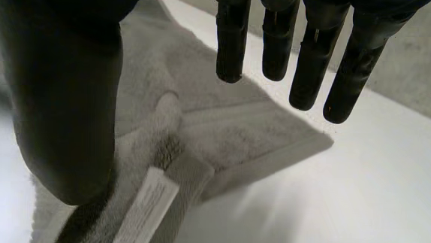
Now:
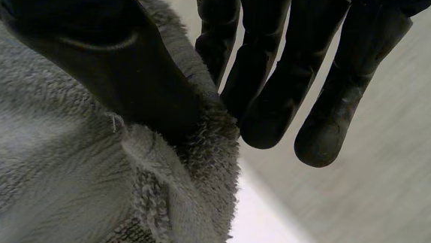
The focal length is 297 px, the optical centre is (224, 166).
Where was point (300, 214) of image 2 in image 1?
[394, 90]
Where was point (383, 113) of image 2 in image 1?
out of view
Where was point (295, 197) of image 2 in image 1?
[383, 76]
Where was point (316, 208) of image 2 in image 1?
[409, 77]
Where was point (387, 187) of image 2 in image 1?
out of view
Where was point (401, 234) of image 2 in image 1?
out of view
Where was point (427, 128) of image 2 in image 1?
out of view
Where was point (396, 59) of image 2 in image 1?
out of view
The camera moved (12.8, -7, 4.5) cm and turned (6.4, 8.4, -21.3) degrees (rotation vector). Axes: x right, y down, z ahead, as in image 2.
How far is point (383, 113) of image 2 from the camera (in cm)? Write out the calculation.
Same point in image 1: out of view, so can't triangulate
Estimated depth ≈ 55.0 cm
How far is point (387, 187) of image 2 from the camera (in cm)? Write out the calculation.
Same point in image 1: out of view, so can't triangulate
Estimated depth ≈ 57.5 cm
